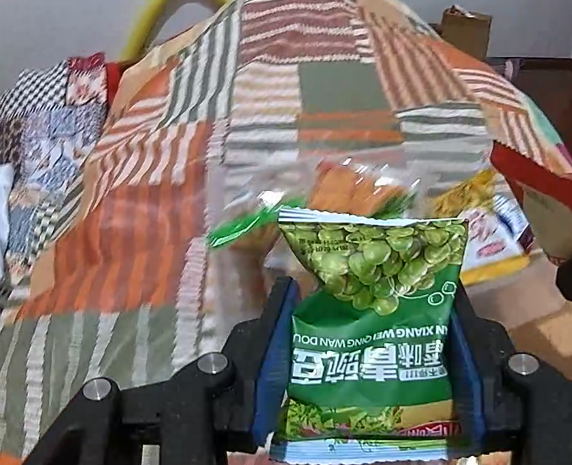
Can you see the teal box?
No
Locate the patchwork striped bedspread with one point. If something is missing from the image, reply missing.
[318, 78]
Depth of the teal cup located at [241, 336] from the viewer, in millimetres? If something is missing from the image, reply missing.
missing
